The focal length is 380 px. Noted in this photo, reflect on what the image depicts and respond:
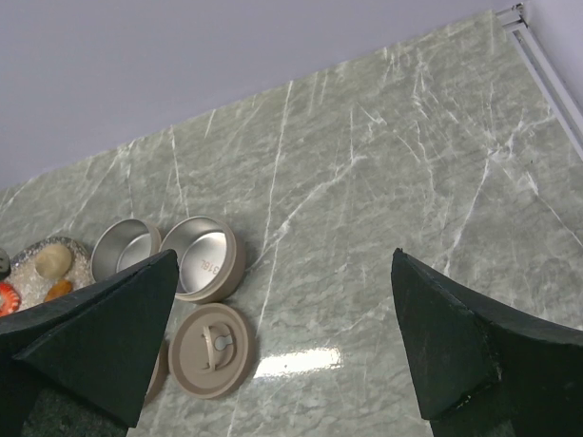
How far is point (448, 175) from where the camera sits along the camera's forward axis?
0.47 metres

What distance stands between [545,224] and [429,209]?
0.407 feet

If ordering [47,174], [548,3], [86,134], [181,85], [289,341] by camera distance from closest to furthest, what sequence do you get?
1. [289,341]
2. [548,3]
3. [181,85]
4. [86,134]
5. [47,174]

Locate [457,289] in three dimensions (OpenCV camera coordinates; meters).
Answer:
(0.046, 0.019, 0.101)

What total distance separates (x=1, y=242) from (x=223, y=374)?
22.97 inches

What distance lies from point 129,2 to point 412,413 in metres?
0.62

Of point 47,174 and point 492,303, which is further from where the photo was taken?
point 47,174

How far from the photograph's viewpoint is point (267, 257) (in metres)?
0.51

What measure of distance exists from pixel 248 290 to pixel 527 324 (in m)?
0.45

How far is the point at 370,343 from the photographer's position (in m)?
0.42

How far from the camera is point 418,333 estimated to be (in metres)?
0.11

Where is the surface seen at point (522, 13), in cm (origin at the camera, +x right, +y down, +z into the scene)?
(34.8, -30.9, 54.9)

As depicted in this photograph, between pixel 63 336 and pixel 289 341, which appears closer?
pixel 63 336

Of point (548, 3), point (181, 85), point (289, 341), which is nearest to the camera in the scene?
point (289, 341)

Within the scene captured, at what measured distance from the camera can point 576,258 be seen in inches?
15.11

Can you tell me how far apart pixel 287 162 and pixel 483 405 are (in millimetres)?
510

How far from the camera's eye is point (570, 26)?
18.68 inches

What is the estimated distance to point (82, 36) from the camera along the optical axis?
0.54 meters

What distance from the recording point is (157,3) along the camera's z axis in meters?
0.51

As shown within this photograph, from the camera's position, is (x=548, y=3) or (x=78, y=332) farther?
(x=548, y=3)

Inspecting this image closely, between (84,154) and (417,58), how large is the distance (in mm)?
653

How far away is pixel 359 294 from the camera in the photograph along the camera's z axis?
17.70 inches

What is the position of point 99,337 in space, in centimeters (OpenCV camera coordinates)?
(-4.8, 3.0, 9.3)
